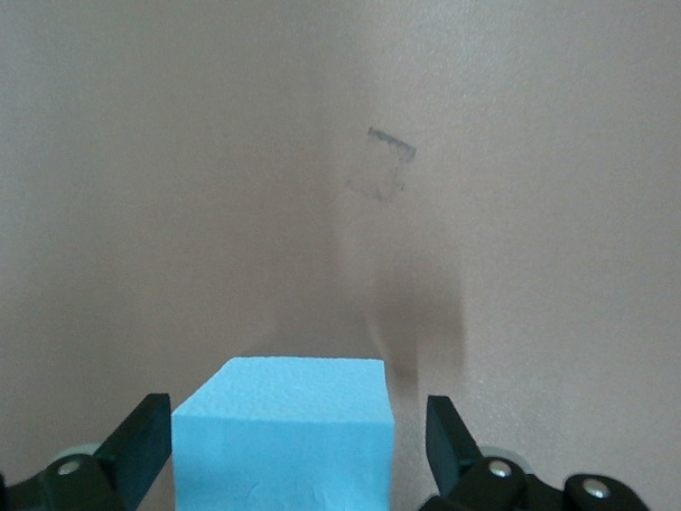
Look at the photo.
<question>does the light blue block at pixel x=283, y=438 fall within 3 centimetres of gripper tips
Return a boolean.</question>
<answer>False</answer>
